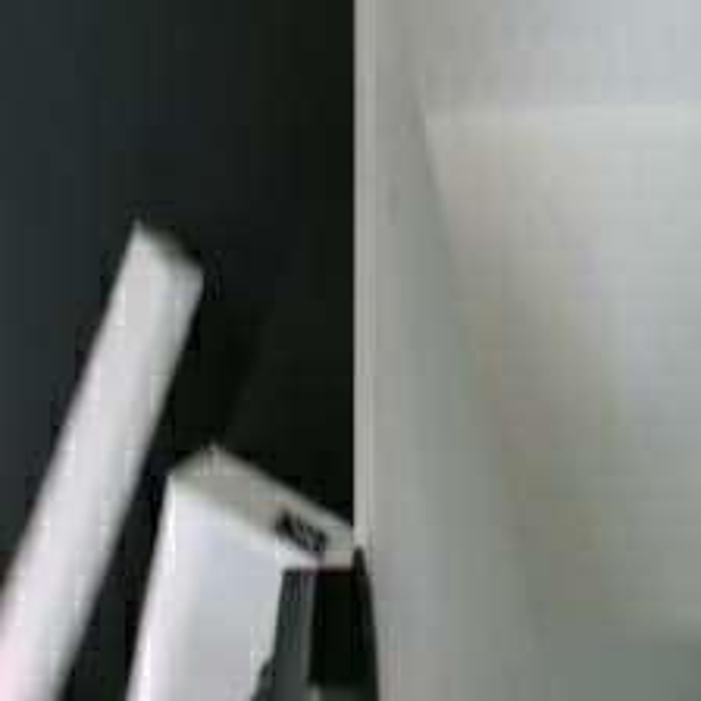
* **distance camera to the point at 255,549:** 198 millimeters
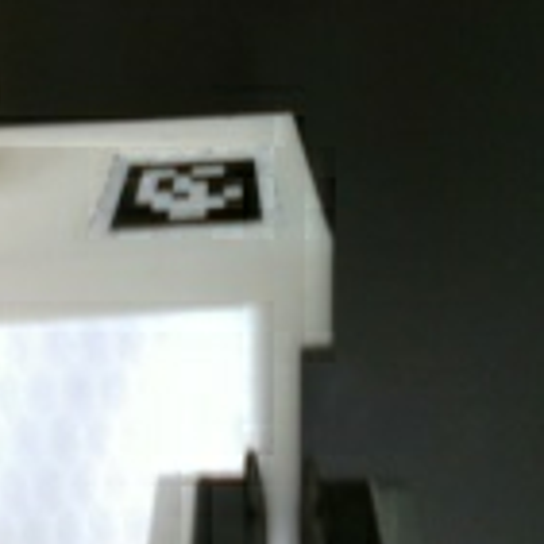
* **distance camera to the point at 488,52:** 149 millimeters
